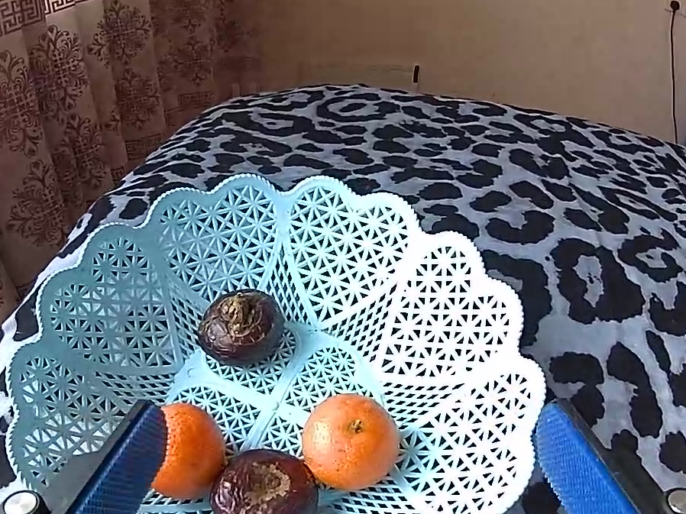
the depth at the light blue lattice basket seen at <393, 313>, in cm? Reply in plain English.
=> The light blue lattice basket seen at <393, 313> has a depth from the camera of 23.9 centimeters.
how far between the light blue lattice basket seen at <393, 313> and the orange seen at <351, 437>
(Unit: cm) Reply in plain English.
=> The distance separating the light blue lattice basket seen at <393, 313> and the orange seen at <351, 437> is roughly 8.4 centimeters.
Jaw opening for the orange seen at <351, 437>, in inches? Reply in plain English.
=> The orange seen at <351, 437> is roughly 1.5 inches across.
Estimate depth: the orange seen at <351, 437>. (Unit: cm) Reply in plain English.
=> The orange seen at <351, 437> sits 16.9 centimeters from the camera.
